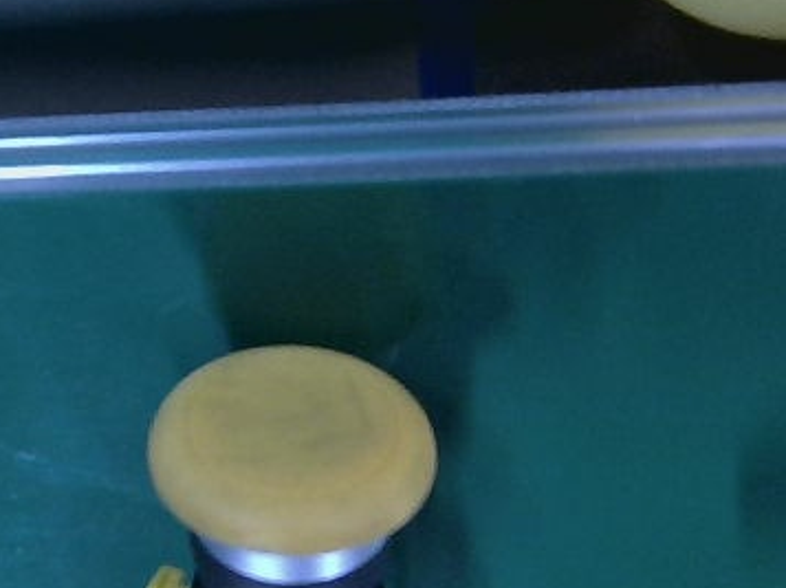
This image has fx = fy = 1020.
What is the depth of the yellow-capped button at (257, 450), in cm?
13.6
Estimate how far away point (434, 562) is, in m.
0.169
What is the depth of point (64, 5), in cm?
20.3
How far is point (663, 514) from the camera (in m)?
0.157
